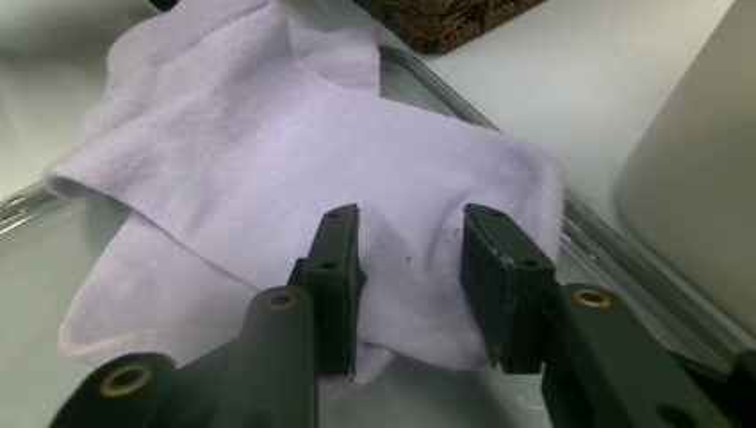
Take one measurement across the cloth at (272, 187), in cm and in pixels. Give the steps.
Physical size ≈ 13.7 cm
Edges: (49, 173), (561, 207)
Size in pixels = √((561 - 49)² + (207 - 173)²) = 513 px
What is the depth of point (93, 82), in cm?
17.9
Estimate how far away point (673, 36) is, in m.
0.169
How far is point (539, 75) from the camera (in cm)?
16.2
